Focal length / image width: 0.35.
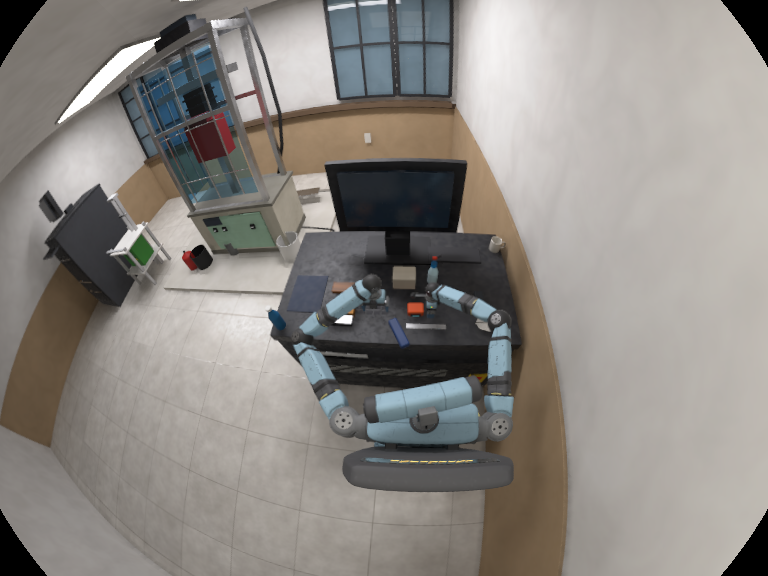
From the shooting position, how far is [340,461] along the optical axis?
181.2cm

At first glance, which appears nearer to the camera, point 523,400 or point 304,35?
point 523,400

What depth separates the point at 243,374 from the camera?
7.516 ft

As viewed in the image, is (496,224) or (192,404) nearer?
(496,224)

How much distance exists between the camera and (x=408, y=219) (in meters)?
1.54

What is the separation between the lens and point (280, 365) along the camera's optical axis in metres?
2.34

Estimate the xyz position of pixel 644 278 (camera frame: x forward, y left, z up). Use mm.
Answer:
(508, -750, 27)

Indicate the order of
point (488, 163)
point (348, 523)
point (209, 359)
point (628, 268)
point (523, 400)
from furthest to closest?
point (209, 359) → point (488, 163) → point (348, 523) → point (523, 400) → point (628, 268)

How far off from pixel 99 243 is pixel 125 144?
2691 millimetres

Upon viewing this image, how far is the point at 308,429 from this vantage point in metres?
1.98

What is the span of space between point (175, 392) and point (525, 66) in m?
4.12

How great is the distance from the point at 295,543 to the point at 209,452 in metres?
1.15

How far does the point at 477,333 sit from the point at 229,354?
241.3 centimetres

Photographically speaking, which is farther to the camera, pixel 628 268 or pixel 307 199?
pixel 307 199

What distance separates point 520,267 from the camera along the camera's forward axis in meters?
1.47

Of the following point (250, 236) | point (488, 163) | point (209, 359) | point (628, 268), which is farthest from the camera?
point (250, 236)

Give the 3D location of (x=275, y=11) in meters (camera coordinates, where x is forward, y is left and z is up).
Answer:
(2.049, 1.516, 3.863)

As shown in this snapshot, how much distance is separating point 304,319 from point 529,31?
218.6 centimetres

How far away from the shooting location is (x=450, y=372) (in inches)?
66.39

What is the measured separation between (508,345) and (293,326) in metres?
1.16

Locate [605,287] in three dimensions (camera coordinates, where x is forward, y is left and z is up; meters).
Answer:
(0.704, -0.769, 0.002)

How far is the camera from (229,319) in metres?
2.69

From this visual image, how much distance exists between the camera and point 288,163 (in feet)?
14.02
